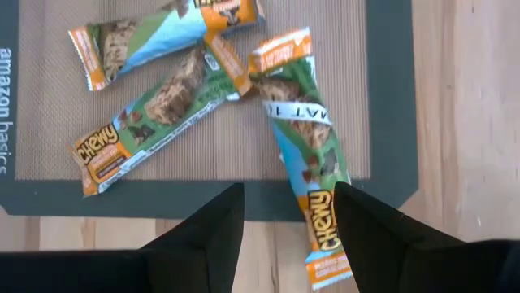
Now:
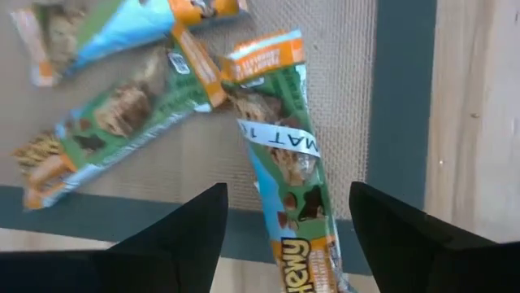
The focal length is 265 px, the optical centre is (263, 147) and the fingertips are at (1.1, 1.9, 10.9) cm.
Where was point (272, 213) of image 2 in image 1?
[297, 174]
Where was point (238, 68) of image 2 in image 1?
[262, 61]
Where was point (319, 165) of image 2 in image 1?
[333, 131]
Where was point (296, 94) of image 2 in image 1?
[309, 78]
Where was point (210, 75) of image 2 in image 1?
[237, 70]
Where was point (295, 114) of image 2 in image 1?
[310, 93]
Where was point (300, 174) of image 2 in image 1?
[319, 139]
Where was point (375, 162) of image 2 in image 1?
[376, 129]
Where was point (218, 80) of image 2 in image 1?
[244, 73]
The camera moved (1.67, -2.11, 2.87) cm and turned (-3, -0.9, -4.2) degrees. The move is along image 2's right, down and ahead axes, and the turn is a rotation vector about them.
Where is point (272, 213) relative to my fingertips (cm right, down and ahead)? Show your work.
Match in image 1: (297, 174)
Lens distortion: small
Without the rotation = (297, 174) rotated by (3, 0.9, 4.2) degrees = (300, 163)
Shift in y = 163 − 213 = -50 px
Pixels from centre = 163 − 147 = 16 px
Depth = (focal length × move down − pixels from centre × move ahead) / shift = (265 × (-2.11) − 16 × 2.87) / (-50) = (-559.15 − 45.92) / (-50) = -605.07 / (-50) = 12.1 cm
Right of the camera = (x − centre x) × depth / focal length = (272 − 263) × 12.1 / 265 = 0.4 cm
Down from the camera = (y − centre y) × depth / focal length = (213 − 147) × 12.1 / 265 = 3.0 cm
Offset = (right, down, depth) − fingertips = (0.4, 3.0, 12.1) − (1.1, 1.9, 10.9) = (-0.7, 1.1, 1.2) cm
Between the fingers? maybe
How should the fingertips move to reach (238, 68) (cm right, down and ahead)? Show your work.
Match in image 1: (262, 61)
Lens distortion: small
Without the rotation = (262, 61) rotated by (3, 0.9, 4.2) degrees = (273, 46)
Shift in x = 273 − 238 = 35 px
Pixels from centre = 273 − 263 = 10 px
Depth = (focal length × move right − pixels from centre × move ahead) / shift = (265 × 1.67 − 10 × 2.87) / 35 = (442.55 − 28.7) / 35 = 413.85 / 35 = 11.8 cm
Right of the camera = (x − centre x) × depth / focal length = (238 − 263) × 11.8 / 265 = -1.1 cm
Down from the camera = (y − centre y) × depth / focal length = (68 − 147) × 11.8 / 265 = -3.5 cm
Offset = (right, down, depth) − fingertips = (-1.1, -3.5, 11.8) − (1.1, 1.9, 10.9) = (-2.2, -5.4, 0.9) cm
Between the fingers? no
